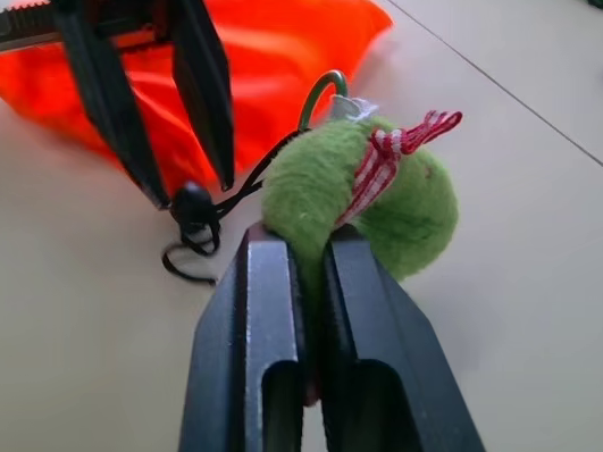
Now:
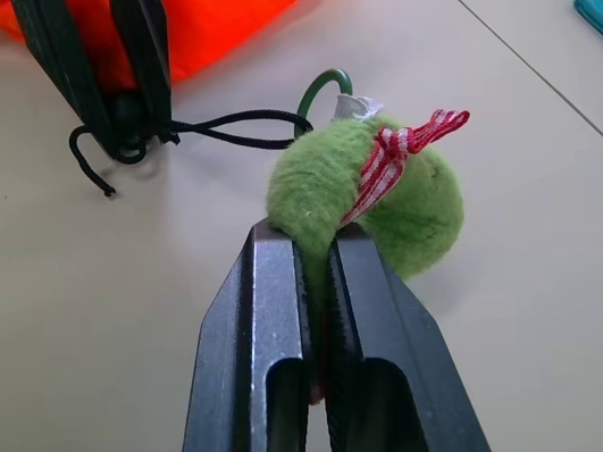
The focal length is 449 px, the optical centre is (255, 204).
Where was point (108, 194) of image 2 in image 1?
[184, 286]
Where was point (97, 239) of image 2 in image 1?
[175, 327]
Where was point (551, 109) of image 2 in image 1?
[594, 180]
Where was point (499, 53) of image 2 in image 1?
[535, 129]
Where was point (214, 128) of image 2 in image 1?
hidden
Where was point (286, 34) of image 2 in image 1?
hidden
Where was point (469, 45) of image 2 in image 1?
[505, 124]
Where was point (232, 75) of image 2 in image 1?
hidden
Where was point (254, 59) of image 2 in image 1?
hidden
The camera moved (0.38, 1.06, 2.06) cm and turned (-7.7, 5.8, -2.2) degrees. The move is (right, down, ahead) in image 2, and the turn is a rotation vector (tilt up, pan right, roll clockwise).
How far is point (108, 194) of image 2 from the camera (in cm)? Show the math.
Same point in image 1: (184, 286)
Lens distortion: small
With the camera's turn undone = (184, 286) rotated by (7.7, -5.8, 2.2) degrees = (136, 222)
Disparity in x = 136 - 108 = 28 px
Pixels from centre = 136 - 255 = -119 px
Depth = (focal length × move right - pixels from centre × move ahead) / disparity = (449 × 0.38 - (-119) × 2.06) / 28 = (170.62 - (-245.14)) / 28 = 415.76 / 28 = 14.8 cm
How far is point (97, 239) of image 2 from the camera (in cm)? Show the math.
Same point in image 1: (175, 327)
Lens distortion: small
With the camera's turn undone = (175, 327) rotated by (7.7, -5.8, 2.2) degrees = (126, 262)
Disparity in x = 126 - 97 = 29 px
Pixels from centre = 126 - 255 = -129 px
Depth = (focal length × move right - pixels from centre × move ahead) / disparity = (449 × 0.38 - (-129) × 2.06) / 29 = (170.62 - (-265.74)) / 29 = 436.36 / 29 = 15.0 cm
